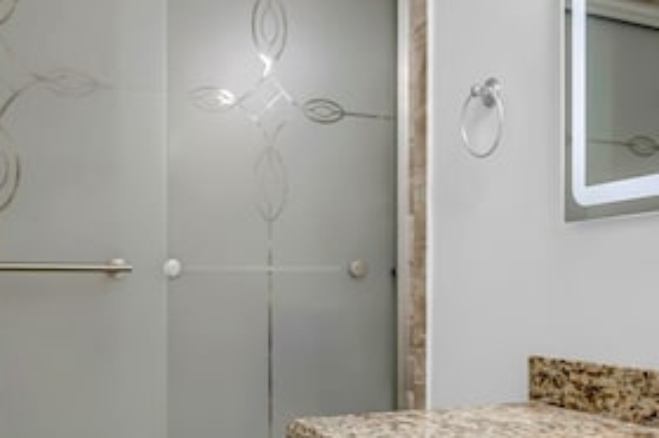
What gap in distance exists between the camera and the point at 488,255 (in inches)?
70.7

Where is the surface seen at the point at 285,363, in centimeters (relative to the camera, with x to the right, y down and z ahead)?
(-11, 39, 206)

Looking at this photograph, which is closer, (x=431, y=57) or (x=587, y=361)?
(x=587, y=361)

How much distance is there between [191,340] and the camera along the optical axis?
198cm

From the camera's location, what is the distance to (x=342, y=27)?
2222 mm

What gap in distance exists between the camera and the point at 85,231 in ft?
6.35

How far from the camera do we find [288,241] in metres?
2.10

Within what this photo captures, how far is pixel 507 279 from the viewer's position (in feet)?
5.62

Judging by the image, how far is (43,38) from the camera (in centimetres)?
196

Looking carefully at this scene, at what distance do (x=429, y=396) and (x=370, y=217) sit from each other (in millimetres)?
523

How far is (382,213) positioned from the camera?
221 centimetres

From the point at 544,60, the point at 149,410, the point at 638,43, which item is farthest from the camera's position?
the point at 149,410

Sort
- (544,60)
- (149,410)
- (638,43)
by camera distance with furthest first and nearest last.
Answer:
(149,410), (544,60), (638,43)

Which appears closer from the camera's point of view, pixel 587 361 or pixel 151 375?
pixel 587 361

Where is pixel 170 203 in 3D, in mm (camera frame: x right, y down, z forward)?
(-380, -29, 2005)

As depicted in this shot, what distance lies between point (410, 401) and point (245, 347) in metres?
0.48

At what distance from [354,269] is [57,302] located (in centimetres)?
74

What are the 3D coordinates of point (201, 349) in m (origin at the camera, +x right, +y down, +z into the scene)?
(-0.32, 0.33, 1.99)

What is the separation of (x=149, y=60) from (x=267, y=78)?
0.95 ft

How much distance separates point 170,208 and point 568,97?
1005mm

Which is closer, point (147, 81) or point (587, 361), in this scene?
point (587, 361)

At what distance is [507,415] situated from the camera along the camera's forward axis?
1346 millimetres

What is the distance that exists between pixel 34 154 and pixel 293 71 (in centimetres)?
67
